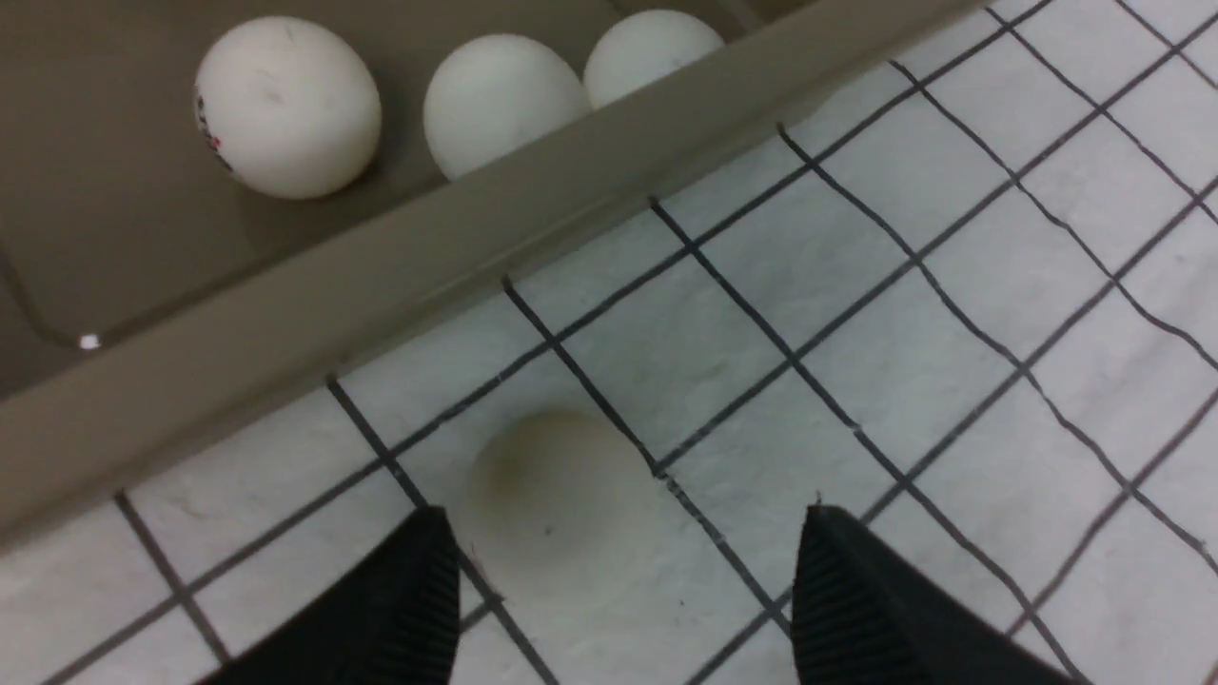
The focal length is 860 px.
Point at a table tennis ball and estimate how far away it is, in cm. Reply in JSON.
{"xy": [285, 87], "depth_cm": 18.6}
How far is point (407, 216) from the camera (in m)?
0.12
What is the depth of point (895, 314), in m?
0.23
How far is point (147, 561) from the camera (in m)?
0.18
